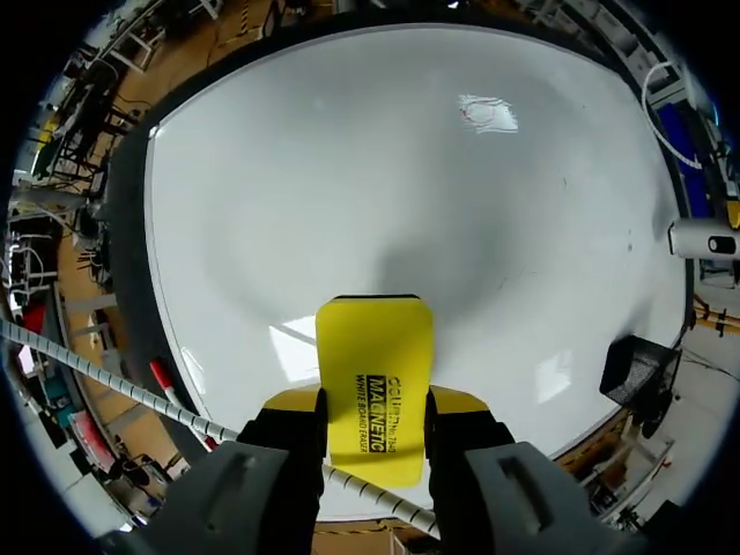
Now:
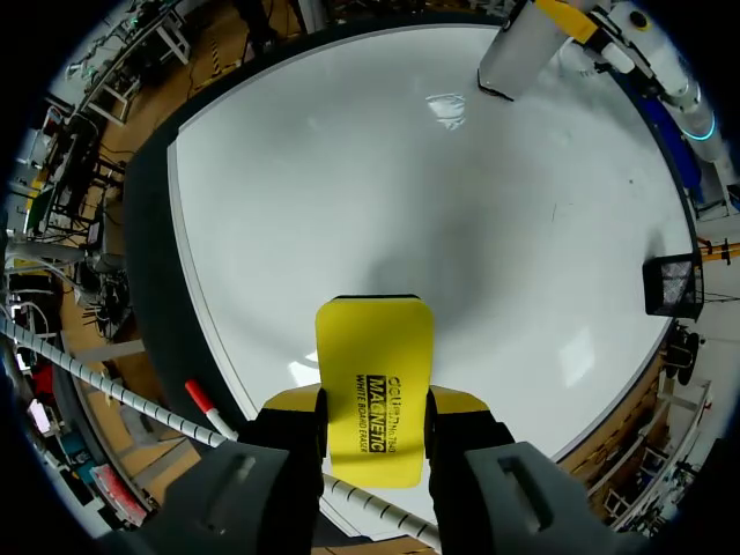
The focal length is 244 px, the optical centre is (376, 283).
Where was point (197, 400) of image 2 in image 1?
[157, 378]
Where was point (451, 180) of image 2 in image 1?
[385, 232]
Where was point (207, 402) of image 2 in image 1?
[166, 381]
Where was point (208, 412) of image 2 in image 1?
[166, 389]
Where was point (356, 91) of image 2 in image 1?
[315, 108]
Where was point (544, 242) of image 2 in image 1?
[480, 312]
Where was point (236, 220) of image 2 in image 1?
[189, 238]
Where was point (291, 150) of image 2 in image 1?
[239, 175]
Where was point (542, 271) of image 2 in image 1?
[469, 342]
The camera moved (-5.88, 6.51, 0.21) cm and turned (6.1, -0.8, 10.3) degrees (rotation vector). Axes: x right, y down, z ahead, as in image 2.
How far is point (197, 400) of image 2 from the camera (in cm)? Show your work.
Match in image 1: (157, 378)
Lens distortion: too large to triangulate
Depth ~ 17.8 cm
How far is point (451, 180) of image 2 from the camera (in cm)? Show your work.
Match in image 1: (385, 232)
Lens distortion: too large to triangulate
Depth ~ 18.4 cm
